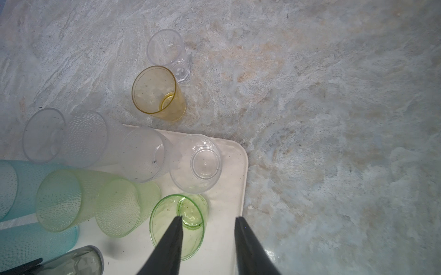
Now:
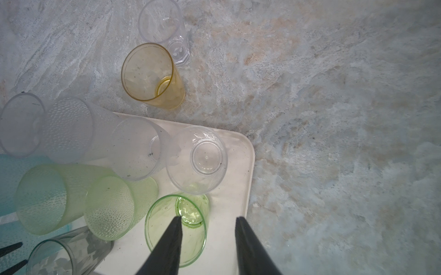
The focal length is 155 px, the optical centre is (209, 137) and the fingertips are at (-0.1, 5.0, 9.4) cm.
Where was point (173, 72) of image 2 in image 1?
[176, 89]
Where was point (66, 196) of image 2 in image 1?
[80, 197]
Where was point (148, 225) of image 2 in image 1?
[153, 222]
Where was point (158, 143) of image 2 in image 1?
[162, 150]
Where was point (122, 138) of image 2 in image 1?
[131, 146]
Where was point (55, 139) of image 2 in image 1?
[73, 147]
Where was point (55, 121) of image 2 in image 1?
[73, 131]
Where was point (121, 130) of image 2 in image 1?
[130, 139]
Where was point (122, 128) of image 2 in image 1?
[131, 137]
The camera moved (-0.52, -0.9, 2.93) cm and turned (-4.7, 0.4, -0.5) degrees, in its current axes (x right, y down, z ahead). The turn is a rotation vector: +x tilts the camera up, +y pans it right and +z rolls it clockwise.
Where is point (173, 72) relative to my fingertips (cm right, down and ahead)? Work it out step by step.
Same point in image 1: (176, 89)
Lens distortion: small
With the camera's turn undone = (176, 89) rotated by (4.7, -0.4, 0.5) degrees = (174, 74)
Disparity in y = 74 - 72 = 2 px, too small to triangulate
Estimated depth ≈ 19.4 cm
Right of the camera ≈ -4.5 cm
Down from the camera ≈ -7.6 cm
Offset = (right, down, depth) - fingertips = (-4.5, -7.6, 19.4) - (-0.1, 5.0, 9.4) = (-4.4, -12.6, 10.0) cm
Is that point where the fingertips would close? no
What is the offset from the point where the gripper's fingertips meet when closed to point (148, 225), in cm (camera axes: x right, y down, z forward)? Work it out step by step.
Same point in image 1: (153, 222)
Lens distortion: small
With the camera's turn undone = (153, 222) rotated by (4.7, -0.4, 0.5) degrees = (153, 206)
Disparity in y = 206 - 225 = -19 px
Pixels from centre = 206 - 137 = 69 px
Depth = (focal length * move down - pixels from centre * move ahead) / disparity = (155 * (-0.9) - 69 * 2.93) / (-19) = (-139.5 - 202.17) / (-19) = -341.67 / (-19) = 18.0 cm
Right of the camera ≈ -6.9 cm
Down from the camera ≈ 9.6 cm
Offset = (right, down, depth) - fingertips = (-6.9, 9.6, 18.0) - (-0.1, 5.0, 9.4) = (-6.8, 4.6, 8.6) cm
Is that point where the fingertips would close? no
